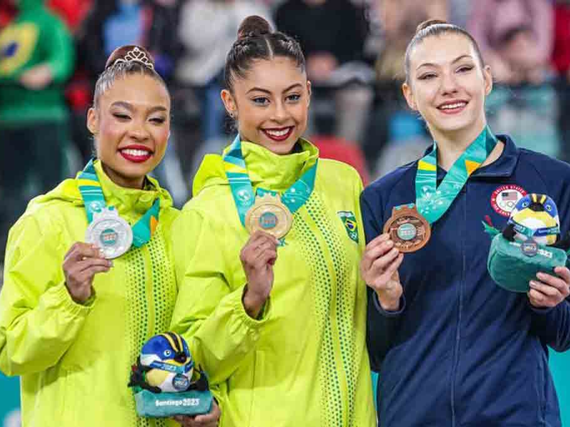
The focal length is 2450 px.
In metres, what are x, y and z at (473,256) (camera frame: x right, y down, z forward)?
(0.56, 0.13, 7.32)

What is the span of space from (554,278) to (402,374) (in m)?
0.80

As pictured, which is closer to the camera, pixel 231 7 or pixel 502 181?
pixel 502 181

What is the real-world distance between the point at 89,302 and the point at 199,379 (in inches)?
15.4

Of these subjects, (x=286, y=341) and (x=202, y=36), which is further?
(x=202, y=36)

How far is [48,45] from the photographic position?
15.0 m

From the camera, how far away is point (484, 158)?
7.51 metres

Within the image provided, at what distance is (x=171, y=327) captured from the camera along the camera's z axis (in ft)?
24.2

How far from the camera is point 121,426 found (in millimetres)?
7307

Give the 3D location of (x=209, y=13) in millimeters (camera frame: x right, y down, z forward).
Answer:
(-477, -1261, 15436)

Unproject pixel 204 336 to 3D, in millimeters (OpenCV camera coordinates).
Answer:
(-236, 360, 7171)

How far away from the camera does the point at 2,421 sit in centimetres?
1246

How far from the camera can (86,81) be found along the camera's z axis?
14300mm

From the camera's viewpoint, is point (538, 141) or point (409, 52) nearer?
point (409, 52)

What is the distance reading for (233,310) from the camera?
707 cm

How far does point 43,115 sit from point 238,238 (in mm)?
6833

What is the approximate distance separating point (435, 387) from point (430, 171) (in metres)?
0.74

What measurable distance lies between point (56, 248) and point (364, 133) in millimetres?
6736

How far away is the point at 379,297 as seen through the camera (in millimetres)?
7263

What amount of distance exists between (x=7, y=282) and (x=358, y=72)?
7712 mm

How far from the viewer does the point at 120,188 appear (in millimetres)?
7592
